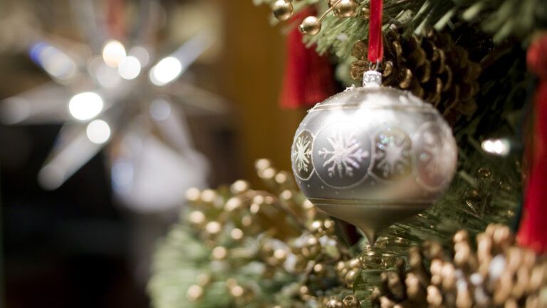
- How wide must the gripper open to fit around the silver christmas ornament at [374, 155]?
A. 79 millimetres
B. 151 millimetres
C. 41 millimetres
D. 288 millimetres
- A.
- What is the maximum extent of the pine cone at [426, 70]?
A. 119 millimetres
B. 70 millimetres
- B.
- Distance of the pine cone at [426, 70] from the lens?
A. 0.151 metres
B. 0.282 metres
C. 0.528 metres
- C.
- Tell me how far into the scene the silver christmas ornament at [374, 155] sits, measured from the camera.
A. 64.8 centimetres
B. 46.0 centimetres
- B.
